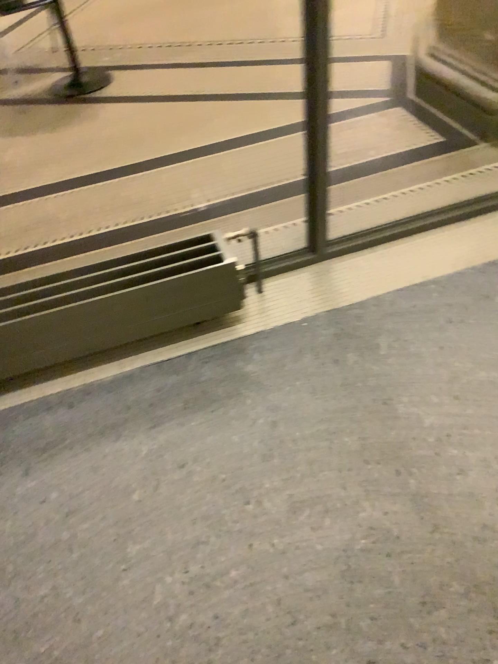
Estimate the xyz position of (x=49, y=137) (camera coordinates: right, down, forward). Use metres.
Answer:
(-1.21, -1.14, 3.34)

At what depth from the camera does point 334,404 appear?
5.45ft

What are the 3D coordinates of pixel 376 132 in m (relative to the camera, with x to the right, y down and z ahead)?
(0.69, -1.04, 2.96)

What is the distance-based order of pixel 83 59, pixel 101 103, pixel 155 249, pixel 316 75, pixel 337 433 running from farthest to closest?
pixel 83 59, pixel 101 103, pixel 155 249, pixel 316 75, pixel 337 433

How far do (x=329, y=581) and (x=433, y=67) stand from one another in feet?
8.81

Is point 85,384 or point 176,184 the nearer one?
point 85,384

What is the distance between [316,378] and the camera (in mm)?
1739

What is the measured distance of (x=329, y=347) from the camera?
1.83 m

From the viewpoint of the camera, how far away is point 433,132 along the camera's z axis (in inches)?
114

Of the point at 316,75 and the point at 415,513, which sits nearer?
the point at 415,513

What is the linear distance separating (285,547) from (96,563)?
0.47 metres

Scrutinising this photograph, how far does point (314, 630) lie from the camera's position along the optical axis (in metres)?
1.21

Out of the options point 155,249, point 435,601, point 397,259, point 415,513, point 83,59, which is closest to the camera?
point 435,601

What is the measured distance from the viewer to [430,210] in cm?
234

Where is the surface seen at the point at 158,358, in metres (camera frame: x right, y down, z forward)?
(-0.31, 0.11, 1.87)

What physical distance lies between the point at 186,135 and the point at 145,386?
1891mm

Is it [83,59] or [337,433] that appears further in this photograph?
[83,59]

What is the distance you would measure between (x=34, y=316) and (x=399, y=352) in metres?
1.15

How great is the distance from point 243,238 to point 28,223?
1.15 m

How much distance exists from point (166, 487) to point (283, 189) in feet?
5.26

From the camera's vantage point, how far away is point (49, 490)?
5.03 feet

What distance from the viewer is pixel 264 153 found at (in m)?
2.91

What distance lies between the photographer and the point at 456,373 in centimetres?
169
